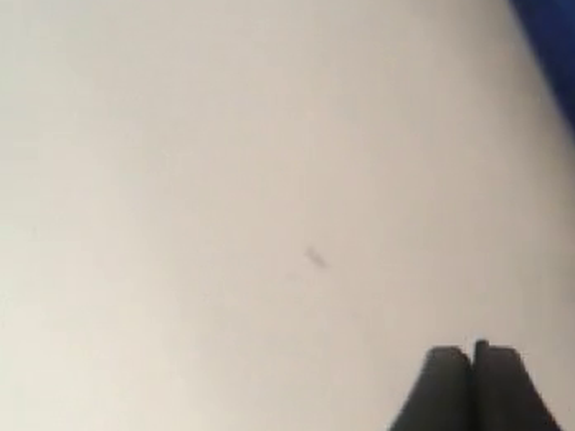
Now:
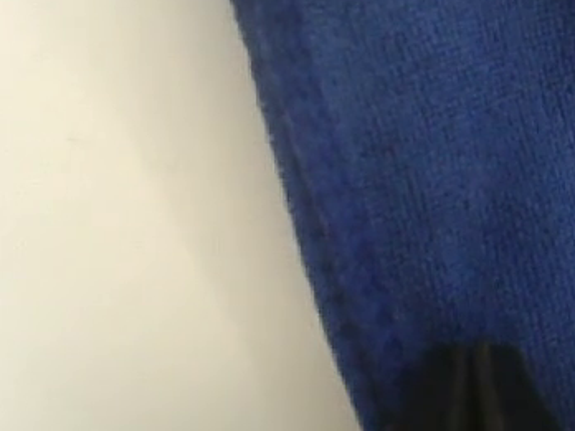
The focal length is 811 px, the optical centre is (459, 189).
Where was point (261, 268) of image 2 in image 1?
[521, 99]
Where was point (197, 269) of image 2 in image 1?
[483, 103]
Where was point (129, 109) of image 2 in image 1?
[431, 7]
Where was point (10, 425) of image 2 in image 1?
[393, 201]
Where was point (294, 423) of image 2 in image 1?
[553, 195]
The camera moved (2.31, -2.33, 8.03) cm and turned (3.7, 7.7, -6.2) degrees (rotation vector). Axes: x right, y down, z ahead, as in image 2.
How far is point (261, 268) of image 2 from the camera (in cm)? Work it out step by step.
Same point in image 1: (521, 99)
Lens distortion: small
Without the rotation = (521, 99) rotated by (-3.7, -7.7, 6.2) degrees = (418, 153)
Shift in x = 418 - 261 = 157 px
Pixels from centre = 418 - 459 = -41 px
Depth = (focal length * move right - pixels from centre * move ahead) / shift = (811 * 2.31 - (-41) * 8.03) / 157 = (1873.41 - (-329.23)) / 157 = 2202.64 / 157 = 14.0 cm
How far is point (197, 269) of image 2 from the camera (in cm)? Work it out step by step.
Same point in image 1: (483, 103)
Lens distortion: small
Without the rotation = (483, 103) rotated by (-3.7, -7.7, 6.2) degrees = (380, 153)
Shift in x = 380 - 197 = 183 px
Pixels from centre = 380 - 459 = -79 px
Depth = (focal length * move right - pixels from centre * move ahead) / shift = (811 * 2.31 - (-79) * 8.03) / 183 = (1873.41 - (-634.37)) / 183 = 2507.78 / 183 = 13.7 cm
